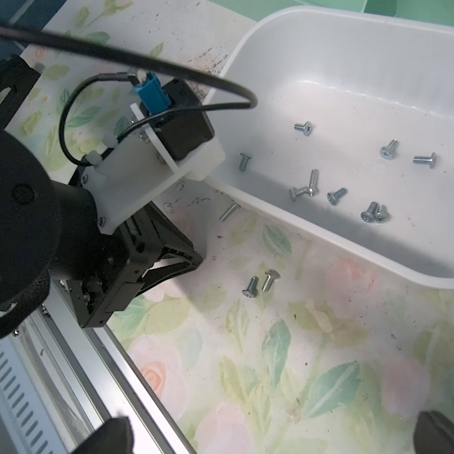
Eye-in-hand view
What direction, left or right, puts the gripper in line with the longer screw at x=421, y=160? right
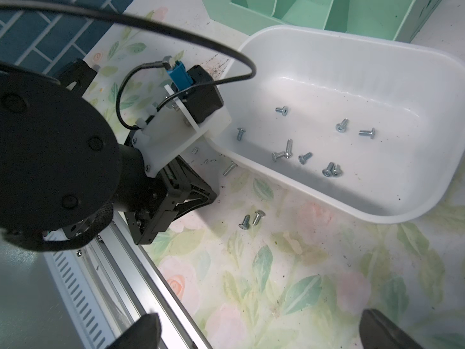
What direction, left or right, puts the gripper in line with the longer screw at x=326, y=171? right
